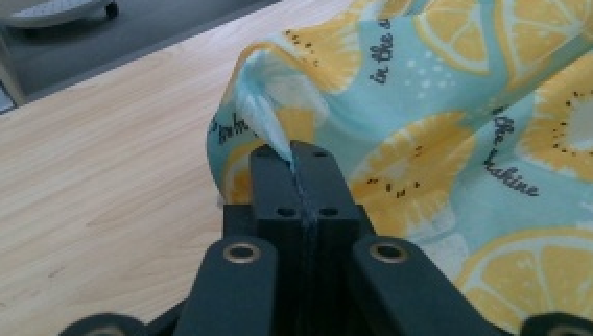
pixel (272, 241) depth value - 0.083 m.
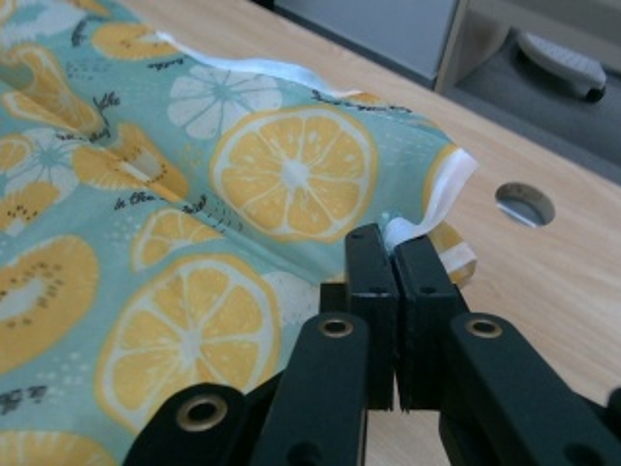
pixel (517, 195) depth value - 0.337 m.
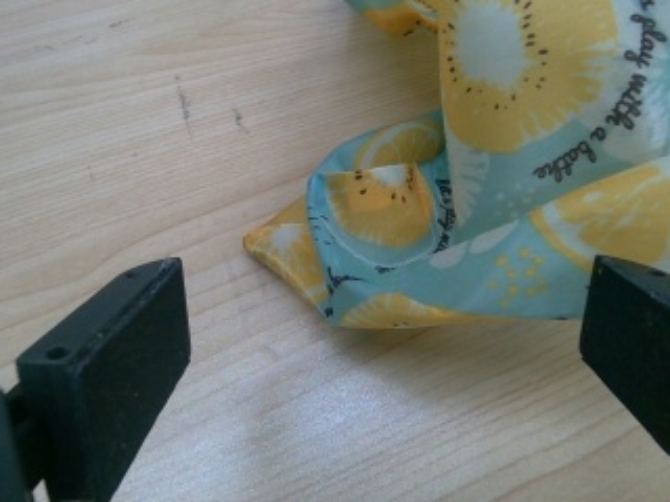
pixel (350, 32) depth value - 0.217 m.
